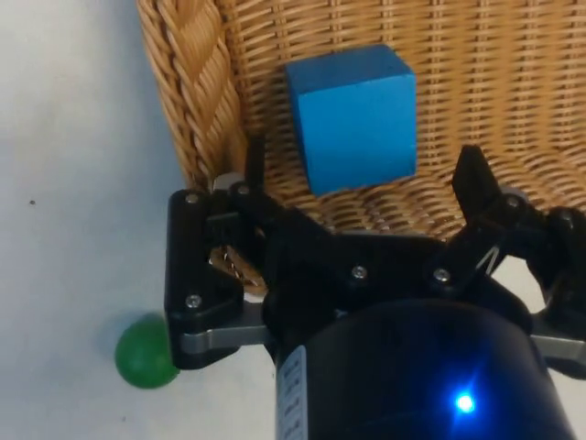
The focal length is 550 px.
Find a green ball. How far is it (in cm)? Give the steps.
Pixel: (143, 355)
Opposite edges: (134, 323), (152, 388)
Span in pixels = sqrt((152 - 134)^2 + (388 - 323)^2) = 67 px
True span: about 4.1 cm
Depth = focal length * true span / span in pixels = 550 * 4.1 / 67 = 33.7 cm
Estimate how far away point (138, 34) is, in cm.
27.1
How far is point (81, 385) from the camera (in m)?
0.386
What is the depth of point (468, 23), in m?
0.281
